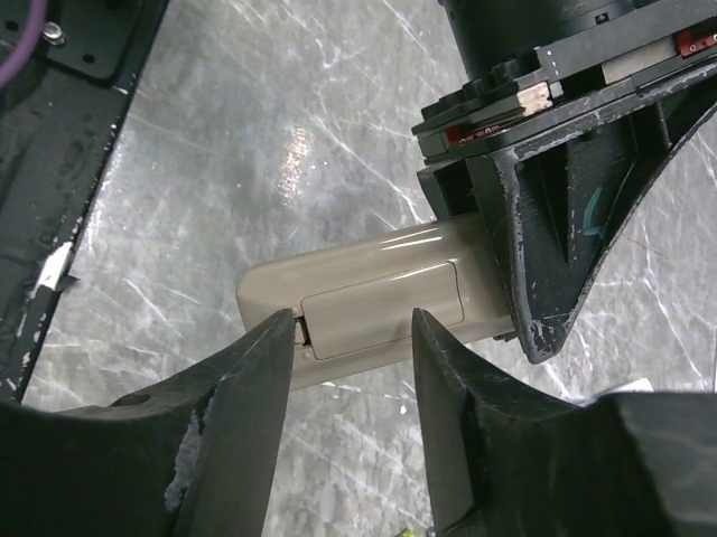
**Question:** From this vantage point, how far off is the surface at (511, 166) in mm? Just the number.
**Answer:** 125

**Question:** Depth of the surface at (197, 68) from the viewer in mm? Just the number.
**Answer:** 310

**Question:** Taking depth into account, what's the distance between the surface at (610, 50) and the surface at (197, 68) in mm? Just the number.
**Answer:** 276

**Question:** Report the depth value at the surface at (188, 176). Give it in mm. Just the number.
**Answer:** 302

